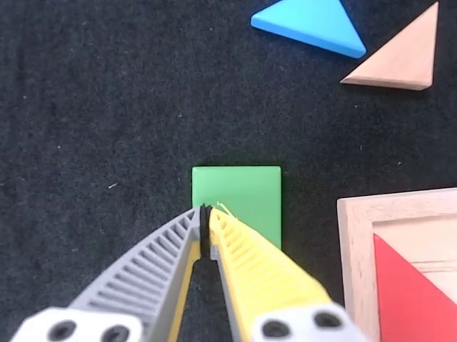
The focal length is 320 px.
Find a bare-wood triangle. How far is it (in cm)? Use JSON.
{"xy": [402, 64], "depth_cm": 12.8}
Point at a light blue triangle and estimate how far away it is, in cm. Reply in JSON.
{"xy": [319, 23], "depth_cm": 12.7}
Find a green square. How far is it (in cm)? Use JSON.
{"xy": [248, 190], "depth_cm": 12.7}
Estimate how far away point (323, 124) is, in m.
0.134
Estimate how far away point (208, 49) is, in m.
0.133
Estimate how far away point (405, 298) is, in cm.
13.0
